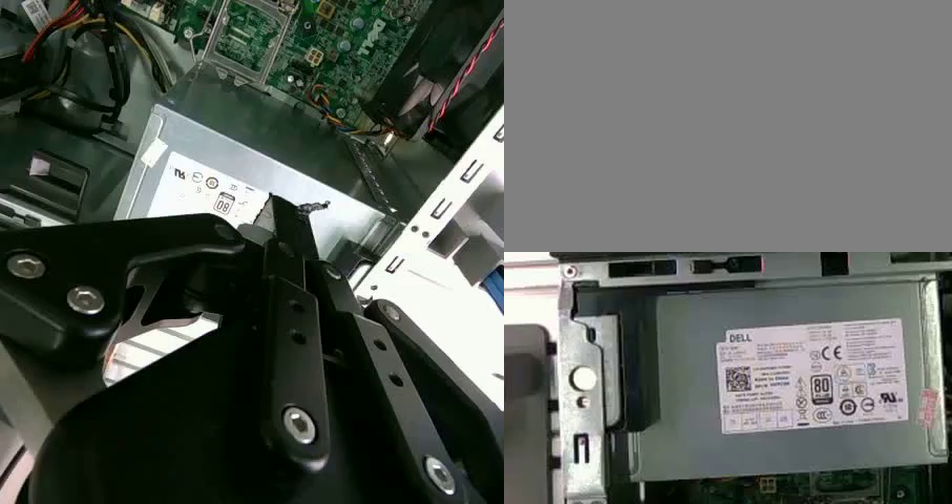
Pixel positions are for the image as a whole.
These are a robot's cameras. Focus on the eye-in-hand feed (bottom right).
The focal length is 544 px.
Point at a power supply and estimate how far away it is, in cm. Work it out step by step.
Position in the image: (805, 393)
Edge pixels: (658, 387), (939, 370)
Size in the image = sqrt((939 - 658)^2 + (387 - 370)^2) = 282 px
True size ≈ 11.5 cm
Depth = focal length * true size / size in the image = 544 * 11.5 / 282 = 22.2 cm
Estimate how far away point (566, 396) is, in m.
0.204
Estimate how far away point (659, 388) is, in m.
0.219
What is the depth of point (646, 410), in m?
0.214
